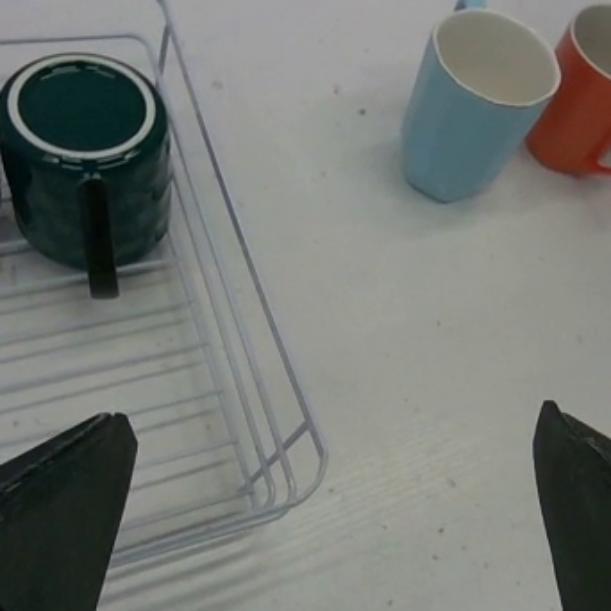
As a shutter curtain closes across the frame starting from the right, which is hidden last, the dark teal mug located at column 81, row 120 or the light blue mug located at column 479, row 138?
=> the dark teal mug
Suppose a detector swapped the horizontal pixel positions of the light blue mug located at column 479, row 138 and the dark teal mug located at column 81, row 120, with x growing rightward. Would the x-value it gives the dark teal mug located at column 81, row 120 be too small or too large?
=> too large
